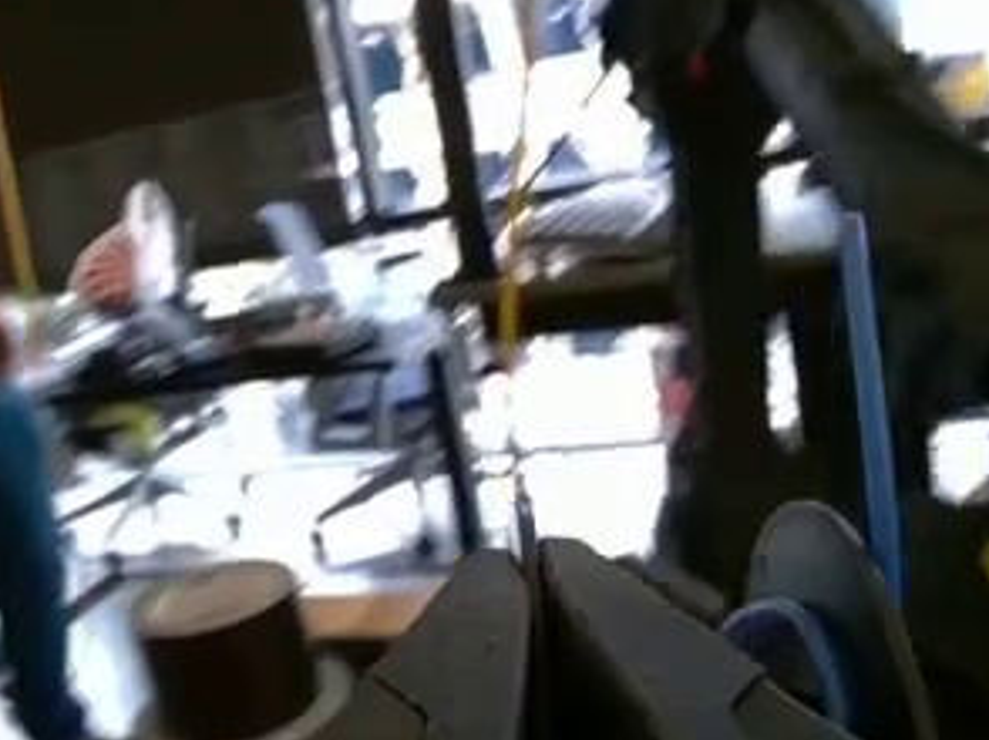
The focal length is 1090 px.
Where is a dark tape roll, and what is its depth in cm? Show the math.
Pixel: (223, 640)
Opposite edges: (207, 571), (247, 738)
Apparent size = sqrt((247 - 207)^2 + (738 - 571)^2) = 172 px
Actual size: about 10.6 cm
Depth = focal length * actual size / apparent size = 1090 * 10.6 / 172 = 67.2 cm
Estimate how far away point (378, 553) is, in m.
3.282
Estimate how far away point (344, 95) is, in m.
3.382
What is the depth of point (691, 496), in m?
0.584
